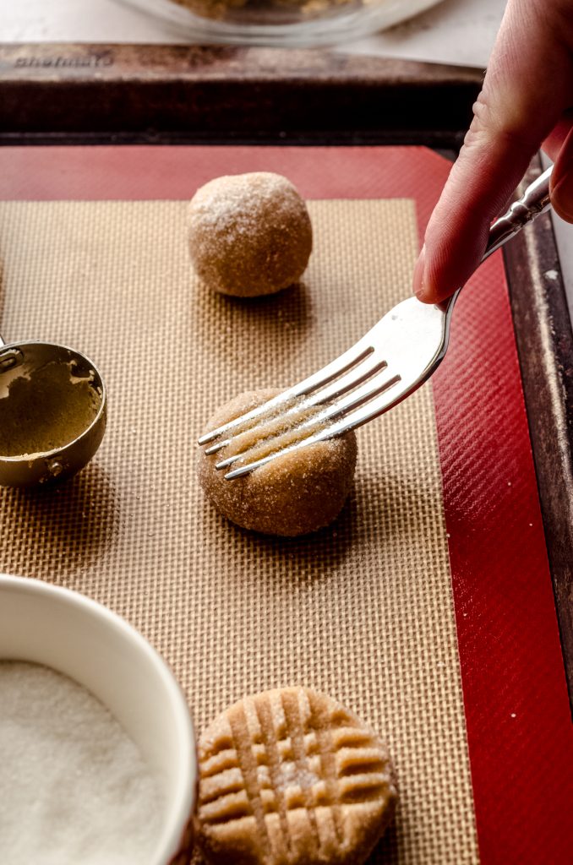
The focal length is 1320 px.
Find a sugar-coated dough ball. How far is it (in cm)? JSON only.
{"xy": [281, 480], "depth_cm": 32.0}
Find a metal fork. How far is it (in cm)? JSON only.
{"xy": [365, 365], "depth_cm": 33.6}
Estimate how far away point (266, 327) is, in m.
0.369
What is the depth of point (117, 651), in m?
0.256
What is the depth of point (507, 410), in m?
0.354
